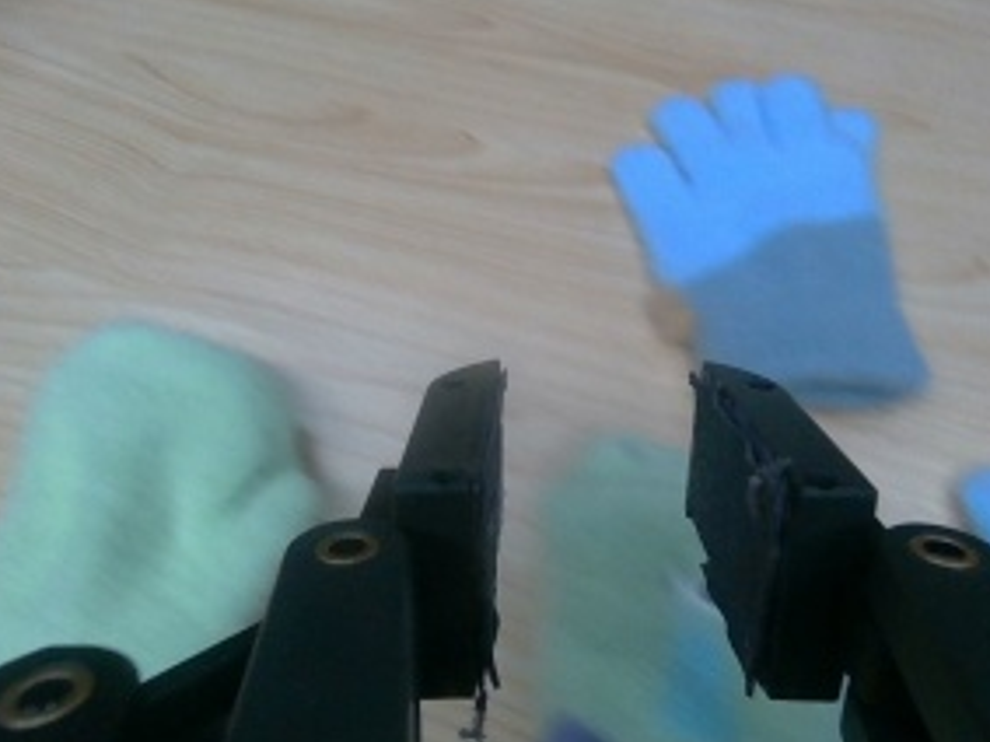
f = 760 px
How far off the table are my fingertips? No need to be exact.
8 centimeters
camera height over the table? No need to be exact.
18 centimeters
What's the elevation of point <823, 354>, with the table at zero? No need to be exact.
2 centimeters
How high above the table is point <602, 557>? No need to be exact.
0 centimeters
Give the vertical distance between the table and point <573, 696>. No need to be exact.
0 centimeters
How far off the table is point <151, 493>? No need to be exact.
2 centimeters
